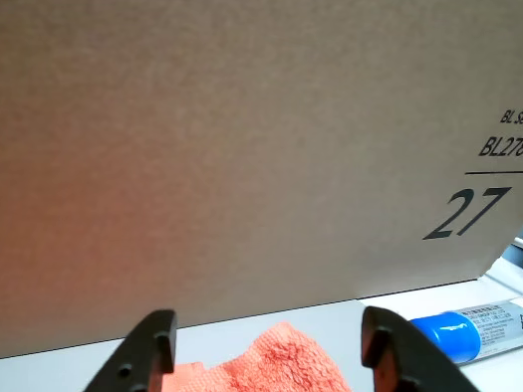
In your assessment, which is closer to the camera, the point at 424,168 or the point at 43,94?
the point at 43,94

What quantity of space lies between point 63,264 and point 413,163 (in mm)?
120

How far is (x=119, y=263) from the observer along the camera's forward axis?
19.8 cm

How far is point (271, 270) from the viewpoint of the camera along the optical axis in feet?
0.78

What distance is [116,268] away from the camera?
0.20m

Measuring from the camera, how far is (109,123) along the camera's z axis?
0.16 m

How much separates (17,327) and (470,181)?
0.563 ft

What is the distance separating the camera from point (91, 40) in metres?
0.14

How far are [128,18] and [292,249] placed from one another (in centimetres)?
11.8

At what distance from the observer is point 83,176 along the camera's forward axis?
0.17 m

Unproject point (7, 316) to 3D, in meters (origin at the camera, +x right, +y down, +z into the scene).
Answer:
(-0.077, 0.037, 0.194)

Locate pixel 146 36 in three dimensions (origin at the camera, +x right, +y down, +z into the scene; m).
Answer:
(-0.025, -0.035, 0.143)

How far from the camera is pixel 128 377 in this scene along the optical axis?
0.12 m

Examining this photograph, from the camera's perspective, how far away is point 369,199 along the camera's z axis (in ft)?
0.76

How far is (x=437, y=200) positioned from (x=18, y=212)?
0.16 m

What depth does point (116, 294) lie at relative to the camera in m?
0.21

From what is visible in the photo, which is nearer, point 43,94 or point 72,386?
point 43,94

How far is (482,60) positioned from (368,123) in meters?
0.04

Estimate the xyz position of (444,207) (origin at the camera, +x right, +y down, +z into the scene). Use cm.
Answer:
(7.3, 0.4, 25.8)
